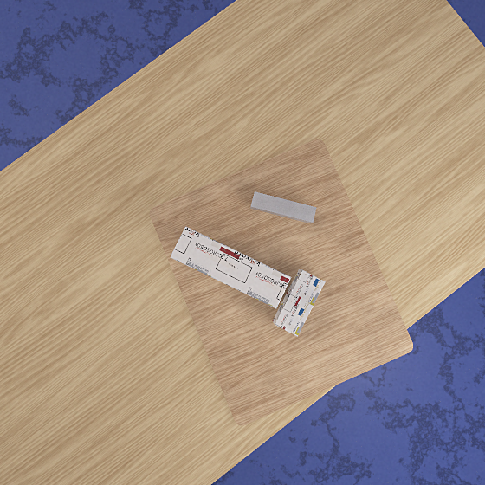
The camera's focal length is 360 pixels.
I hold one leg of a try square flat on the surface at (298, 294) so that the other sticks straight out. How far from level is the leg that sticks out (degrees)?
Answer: 90
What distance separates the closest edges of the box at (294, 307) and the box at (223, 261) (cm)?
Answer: 3.3
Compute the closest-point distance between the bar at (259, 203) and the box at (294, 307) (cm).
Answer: 8.1
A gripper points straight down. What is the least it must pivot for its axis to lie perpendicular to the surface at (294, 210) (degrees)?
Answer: 0
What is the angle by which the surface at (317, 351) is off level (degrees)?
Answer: 0
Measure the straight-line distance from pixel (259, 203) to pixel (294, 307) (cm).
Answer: 18.1
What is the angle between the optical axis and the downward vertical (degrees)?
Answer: 3
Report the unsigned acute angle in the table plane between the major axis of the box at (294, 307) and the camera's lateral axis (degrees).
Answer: 62
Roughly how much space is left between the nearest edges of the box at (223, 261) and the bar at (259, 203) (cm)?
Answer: 8.1
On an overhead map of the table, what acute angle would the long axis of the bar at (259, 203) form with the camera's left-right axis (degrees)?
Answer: 14
